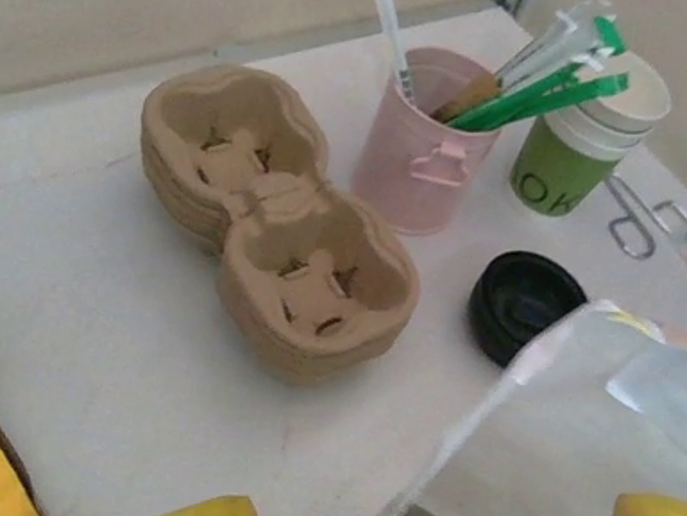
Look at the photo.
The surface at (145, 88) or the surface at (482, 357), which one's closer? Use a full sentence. The nearer to the camera, of the surface at (482, 357) and the surface at (145, 88), is the surface at (482, 357).
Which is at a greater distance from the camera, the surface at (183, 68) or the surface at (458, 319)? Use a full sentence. In terms of distance to the camera, between the surface at (183, 68) and the surface at (458, 319) the larger belongs to the surface at (183, 68).
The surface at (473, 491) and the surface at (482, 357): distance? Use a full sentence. The vector from the surface at (473, 491) to the surface at (482, 357) has a length of 179mm.
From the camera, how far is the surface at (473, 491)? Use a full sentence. The surface at (473, 491) sits 340mm from the camera.
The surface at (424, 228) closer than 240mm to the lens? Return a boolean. False
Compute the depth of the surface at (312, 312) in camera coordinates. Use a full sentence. From the lens, the surface at (312, 312) is about 451mm away.
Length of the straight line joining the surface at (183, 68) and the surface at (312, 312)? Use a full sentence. As the crow flies, the surface at (183, 68) to the surface at (312, 312) is 298mm.
